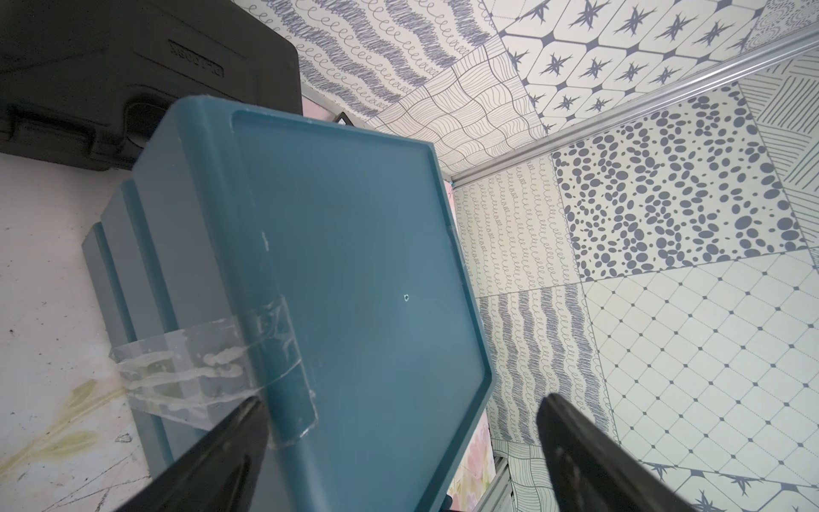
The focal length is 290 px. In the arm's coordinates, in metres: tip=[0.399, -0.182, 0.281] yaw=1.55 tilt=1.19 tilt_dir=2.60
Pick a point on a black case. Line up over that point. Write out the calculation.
Black case: at (100, 61)
Where the gripper would land: (327, 410)
Error right in the picture ≈ -0.123 m
Error up in the picture ≈ 0.209 m
Picture right, in the arm's axes = (cos(yaw), sin(yaw)) = (cos(1.55), sin(1.55)) = (0.021, 1.000)
Picture up, in the arm's axes = (-sin(yaw), cos(yaw)) = (-1.000, 0.021)
Move = error right × picture right + error up × picture up = -0.123 × (0.021, 1.000) + 0.209 × (-1.000, 0.021) = (-0.212, -0.119) m
Goal = tip + move = (0.399, -0.182) + (-0.212, -0.119) = (0.187, -0.301) m
Distance to move = √((-0.212)² + (-0.119)²) = 0.243 m
Lined up before the move (within 0.02 m)? 0.243 ≥ 0.02, so no
